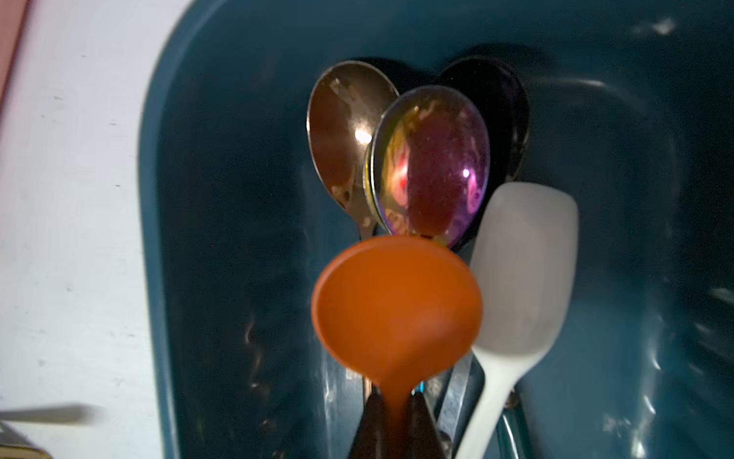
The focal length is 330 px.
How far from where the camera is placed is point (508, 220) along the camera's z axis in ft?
0.318

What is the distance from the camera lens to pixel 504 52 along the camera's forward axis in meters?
0.103

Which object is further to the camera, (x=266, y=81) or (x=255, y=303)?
(x=255, y=303)

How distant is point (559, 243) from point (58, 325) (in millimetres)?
243

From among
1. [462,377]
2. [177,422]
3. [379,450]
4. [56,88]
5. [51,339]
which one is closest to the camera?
[379,450]

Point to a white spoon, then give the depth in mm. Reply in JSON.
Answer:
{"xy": [521, 275], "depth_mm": 97}

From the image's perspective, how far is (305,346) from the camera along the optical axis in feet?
0.484

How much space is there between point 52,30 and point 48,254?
0.101m

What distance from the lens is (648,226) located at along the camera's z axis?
109 millimetres

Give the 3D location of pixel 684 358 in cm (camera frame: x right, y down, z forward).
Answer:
(10.8, 4.1, 10.5)

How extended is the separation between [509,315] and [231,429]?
9.7cm

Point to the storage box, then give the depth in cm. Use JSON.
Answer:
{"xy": [152, 215], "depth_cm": 8.6}

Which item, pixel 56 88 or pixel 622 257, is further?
pixel 56 88

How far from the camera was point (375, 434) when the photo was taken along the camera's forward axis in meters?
0.077

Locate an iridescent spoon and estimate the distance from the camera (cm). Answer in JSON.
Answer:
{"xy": [429, 170], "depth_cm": 9.4}

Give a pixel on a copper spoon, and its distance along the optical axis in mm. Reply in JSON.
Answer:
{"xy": [343, 143], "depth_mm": 111}

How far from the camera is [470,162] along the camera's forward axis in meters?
0.093

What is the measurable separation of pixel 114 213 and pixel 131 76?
61 mm

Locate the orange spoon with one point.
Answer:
[396,305]

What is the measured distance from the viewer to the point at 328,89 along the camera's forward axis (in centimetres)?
10.6

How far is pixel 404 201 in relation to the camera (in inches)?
3.84

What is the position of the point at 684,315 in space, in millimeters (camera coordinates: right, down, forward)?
(108, 27, 105)
